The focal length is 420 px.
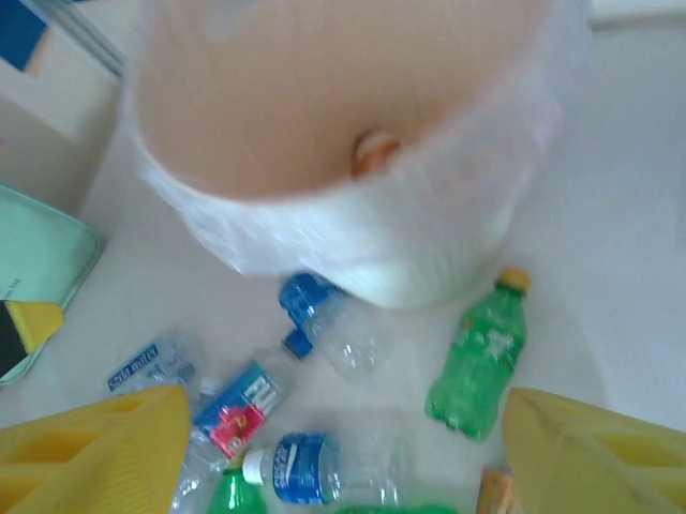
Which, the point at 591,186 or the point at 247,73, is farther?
the point at 591,186

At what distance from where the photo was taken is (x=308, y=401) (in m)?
0.463

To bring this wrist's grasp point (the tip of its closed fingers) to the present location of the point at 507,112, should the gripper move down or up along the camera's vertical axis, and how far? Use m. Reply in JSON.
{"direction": "up", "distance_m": 0.094}

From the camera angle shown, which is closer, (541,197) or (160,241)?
(541,197)

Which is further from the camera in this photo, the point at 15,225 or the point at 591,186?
the point at 15,225

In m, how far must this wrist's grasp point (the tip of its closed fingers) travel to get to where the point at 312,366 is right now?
0.393

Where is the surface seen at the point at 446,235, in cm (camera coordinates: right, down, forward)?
(5.7, -1.2, 22.8)

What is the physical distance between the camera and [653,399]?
364 millimetres

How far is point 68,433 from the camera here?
71 millimetres

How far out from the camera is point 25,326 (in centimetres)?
25.1

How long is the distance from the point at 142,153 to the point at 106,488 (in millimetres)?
213

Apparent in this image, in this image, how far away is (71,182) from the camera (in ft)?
2.431

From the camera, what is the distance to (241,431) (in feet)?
1.323

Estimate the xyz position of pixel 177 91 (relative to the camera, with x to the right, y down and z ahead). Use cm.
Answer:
(-11.9, -12.1, 30.6)

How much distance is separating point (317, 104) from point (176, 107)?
171mm

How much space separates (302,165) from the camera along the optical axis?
46.6 centimetres

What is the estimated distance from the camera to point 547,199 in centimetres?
45.5

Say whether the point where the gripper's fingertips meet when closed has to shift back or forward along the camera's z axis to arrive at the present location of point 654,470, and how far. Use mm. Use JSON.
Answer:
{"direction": "back", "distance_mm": 34}

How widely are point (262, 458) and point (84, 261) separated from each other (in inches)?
16.46

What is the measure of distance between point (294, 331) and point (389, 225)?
0.962 feet

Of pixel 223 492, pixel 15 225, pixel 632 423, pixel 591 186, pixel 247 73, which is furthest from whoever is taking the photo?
pixel 15 225

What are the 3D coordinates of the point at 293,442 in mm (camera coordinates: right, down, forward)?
(-45, 176, 398)

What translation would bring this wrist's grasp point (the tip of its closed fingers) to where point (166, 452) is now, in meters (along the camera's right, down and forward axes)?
(-0.036, 0.005, -0.010)

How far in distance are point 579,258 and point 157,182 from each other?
395 millimetres

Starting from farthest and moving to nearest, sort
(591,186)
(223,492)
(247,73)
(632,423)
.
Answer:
(591,186)
(223,492)
(247,73)
(632,423)

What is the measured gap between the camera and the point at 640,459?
7.2 centimetres

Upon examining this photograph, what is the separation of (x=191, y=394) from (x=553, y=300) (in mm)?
424
